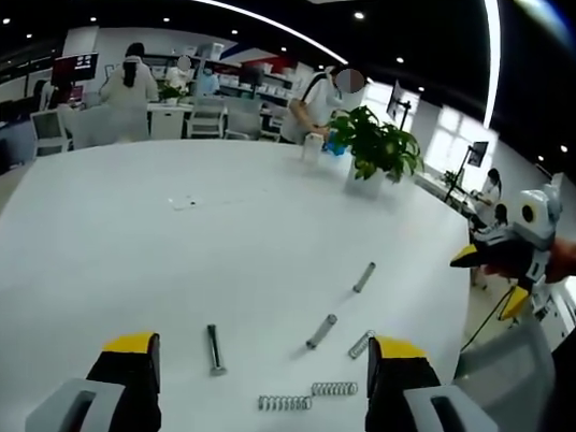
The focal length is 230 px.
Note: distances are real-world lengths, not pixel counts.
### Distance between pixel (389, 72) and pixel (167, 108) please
480 centimetres.

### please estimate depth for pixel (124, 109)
85 centimetres.

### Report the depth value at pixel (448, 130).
407 centimetres.

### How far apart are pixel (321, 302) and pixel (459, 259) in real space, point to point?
21 centimetres.

